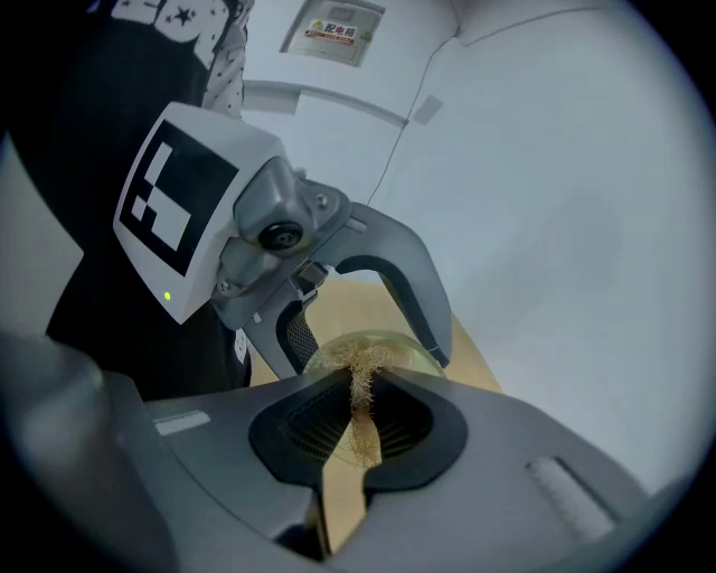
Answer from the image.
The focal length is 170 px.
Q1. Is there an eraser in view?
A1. Nope.

Q2. How far does the straw-coloured scrubber at pixel <360, 387> sit from the point at <332, 218>?
A2. My estimate is 95mm.

Q3. For this image, determine the depth of the point at <323, 300>.
A3. About 449mm from the camera.

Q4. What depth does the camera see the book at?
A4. This image doesn't seem to have a book in it.

Q5. In this image, is the point at <424, 212> over 1600mm away from the camera?
A5. Nope.

